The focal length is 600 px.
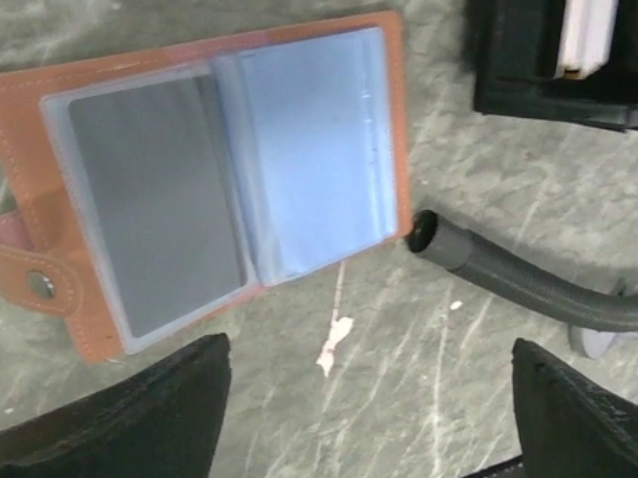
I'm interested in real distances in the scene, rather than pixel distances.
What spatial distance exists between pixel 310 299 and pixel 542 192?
0.166 m

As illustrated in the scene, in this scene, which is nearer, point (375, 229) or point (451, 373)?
point (375, 229)

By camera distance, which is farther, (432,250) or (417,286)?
(417,286)

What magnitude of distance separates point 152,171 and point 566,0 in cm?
17.8

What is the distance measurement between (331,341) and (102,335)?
11.2cm

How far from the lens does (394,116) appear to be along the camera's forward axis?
273 mm

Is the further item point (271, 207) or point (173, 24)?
point (271, 207)

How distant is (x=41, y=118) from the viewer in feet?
0.663

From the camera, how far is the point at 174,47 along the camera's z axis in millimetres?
222

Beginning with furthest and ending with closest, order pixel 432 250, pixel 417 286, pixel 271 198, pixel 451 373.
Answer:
pixel 451 373 → pixel 417 286 → pixel 432 250 → pixel 271 198

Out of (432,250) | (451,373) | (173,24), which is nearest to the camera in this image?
(173,24)

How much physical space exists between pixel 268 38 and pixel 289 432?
7.39 inches

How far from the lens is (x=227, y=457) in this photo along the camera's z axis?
0.289 metres

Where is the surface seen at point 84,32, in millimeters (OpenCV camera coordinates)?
(-75, -66, 209)

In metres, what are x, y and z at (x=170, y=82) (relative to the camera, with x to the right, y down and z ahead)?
(-0.050, -0.054, 0.219)

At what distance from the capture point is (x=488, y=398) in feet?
1.271

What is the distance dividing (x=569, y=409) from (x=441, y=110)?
8.68 inches

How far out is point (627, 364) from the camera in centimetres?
48.4

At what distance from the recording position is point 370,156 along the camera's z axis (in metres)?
0.267

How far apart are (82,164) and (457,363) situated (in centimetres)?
24.4

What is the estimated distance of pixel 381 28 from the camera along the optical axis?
25.3cm

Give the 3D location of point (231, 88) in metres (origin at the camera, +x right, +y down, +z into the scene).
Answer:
(-0.031, -0.055, 0.229)

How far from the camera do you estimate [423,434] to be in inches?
14.28
